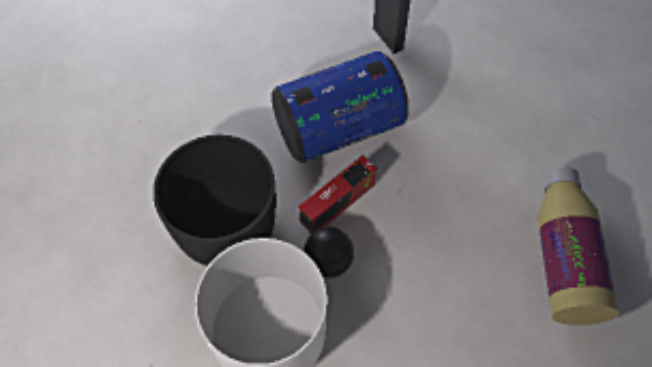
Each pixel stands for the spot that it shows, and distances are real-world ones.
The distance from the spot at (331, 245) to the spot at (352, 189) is 6 centimeters.
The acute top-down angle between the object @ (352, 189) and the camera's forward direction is 48°.
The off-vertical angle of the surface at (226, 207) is 90°.
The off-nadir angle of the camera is 29°.
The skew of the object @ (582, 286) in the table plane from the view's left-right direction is 88°.
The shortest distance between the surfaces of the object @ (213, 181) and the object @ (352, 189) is 2 centimeters.
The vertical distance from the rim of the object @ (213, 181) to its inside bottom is 6 centimeters.
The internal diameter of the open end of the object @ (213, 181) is 9 centimeters.
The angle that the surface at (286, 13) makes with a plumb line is 90°.
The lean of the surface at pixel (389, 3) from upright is 1°.
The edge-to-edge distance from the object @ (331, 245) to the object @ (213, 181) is 3 centimeters.
